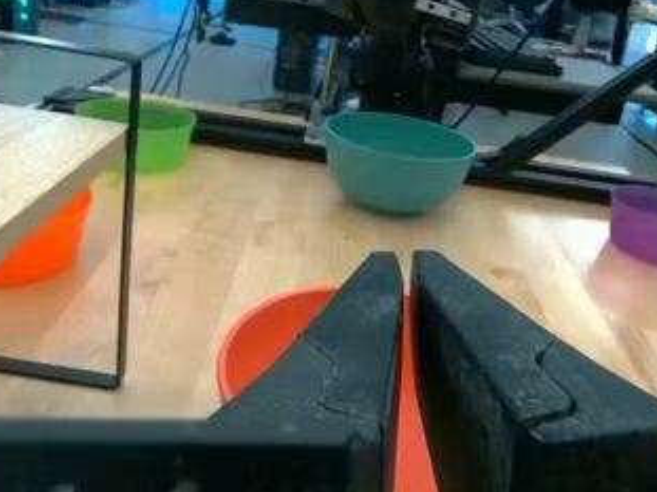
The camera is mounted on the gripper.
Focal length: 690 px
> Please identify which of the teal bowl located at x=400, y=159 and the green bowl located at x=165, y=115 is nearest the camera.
The teal bowl
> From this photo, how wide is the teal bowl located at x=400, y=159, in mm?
131 mm
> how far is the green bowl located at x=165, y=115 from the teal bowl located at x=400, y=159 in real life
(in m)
0.275 m
